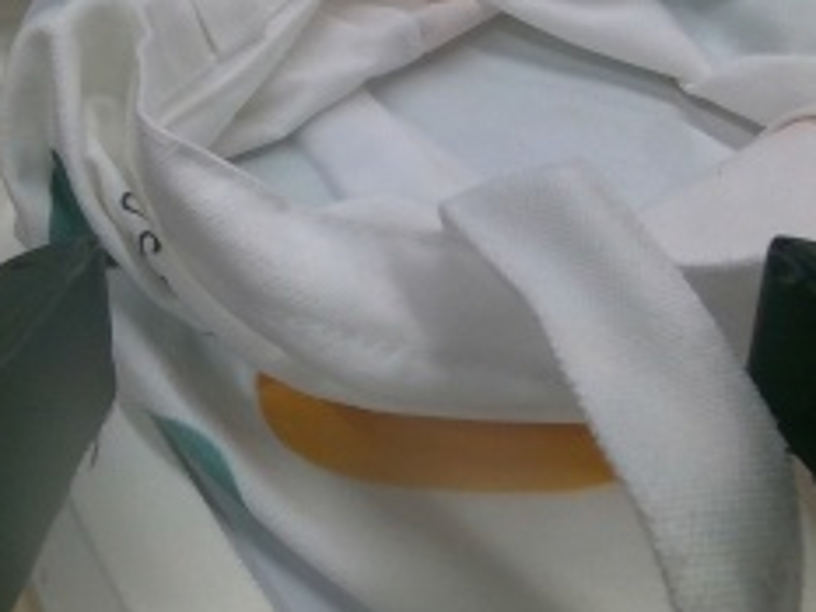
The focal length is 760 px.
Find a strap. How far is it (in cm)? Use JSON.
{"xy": [663, 386], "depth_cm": 8.4}
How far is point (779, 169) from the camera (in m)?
0.17
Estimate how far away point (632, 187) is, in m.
0.23
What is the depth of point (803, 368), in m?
0.08
